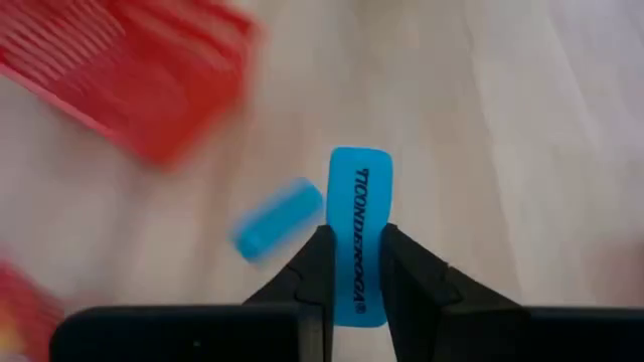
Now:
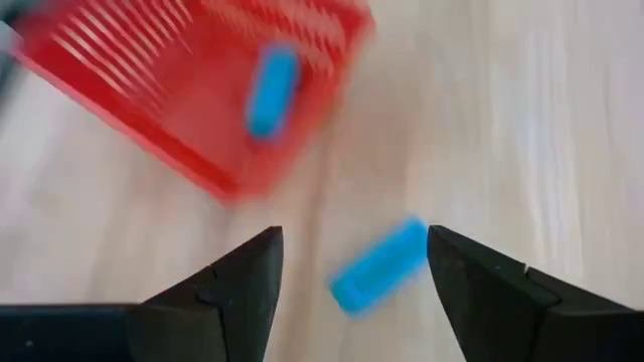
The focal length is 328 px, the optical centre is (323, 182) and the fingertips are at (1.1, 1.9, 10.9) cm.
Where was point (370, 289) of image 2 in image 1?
[268, 236]
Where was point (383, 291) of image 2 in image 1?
[279, 237]
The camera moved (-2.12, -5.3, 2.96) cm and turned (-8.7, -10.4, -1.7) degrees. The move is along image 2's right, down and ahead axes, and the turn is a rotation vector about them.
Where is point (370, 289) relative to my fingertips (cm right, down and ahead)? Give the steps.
Match in image 1: (268, 236)
Lens distortion: small
With the camera's turn undone = (268, 236) rotated by (8.7, 10.4, 1.7) degrees = (328, 184)
Disparity in y = 184 - 289 = -105 px
Pixels from centre = 184 - 182 = 2 px
Depth = (focal length × move down - pixels from centre × move ahead) / disparity = (328 × (-5.3) - 2 × 2.96) / (-105) = (-1738.4 - 5.92) / (-105) = -1744.32 / (-105) = 16.6 cm
Right of the camera = (x - centre x) × depth / focal length = (370 - 323) × 16.6 / 328 = 2.4 cm
Down from the camera = (y - centre y) × depth / focal length = (289 - 182) × 16.6 / 328 = 5.4 cm
Offset = (right, down, depth) - fingertips = (2.4, 5.4, 16.6) - (1.1, 1.9, 10.9) = (1.3, 3.5, 5.7) cm
Between the fingers? no
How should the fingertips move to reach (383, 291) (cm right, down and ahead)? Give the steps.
Match in image 1: (279, 237)
Lens distortion: small
With the camera's turn undone = (279, 237) rotated by (8.7, 10.4, 1.7) degrees = (338, 186)
Disparity in y = 186 - 291 = -105 px
Pixels from centre = 186 - 182 = 4 px
Depth = (focal length × move down - pixels from centre × move ahead) / disparity = (328 × (-5.3) - 4 × 2.96) / (-105) = (-1738.4 - 11.84) / (-105) = -1750.24 / (-105) = 16.7 cm
Right of the camera = (x - centre x) × depth / focal length = (383 - 323) × 16.7 / 328 = 3.1 cm
Down from the camera = (y - centre y) × depth / focal length = (291 - 182) × 16.7 / 328 = 5.5 cm
Offset = (right, down, depth) - fingertips = (3.1, 5.5, 16.7) - (1.1, 1.9, 10.9) = (2.0, 3.6, 5.8) cm
Between the fingers? no
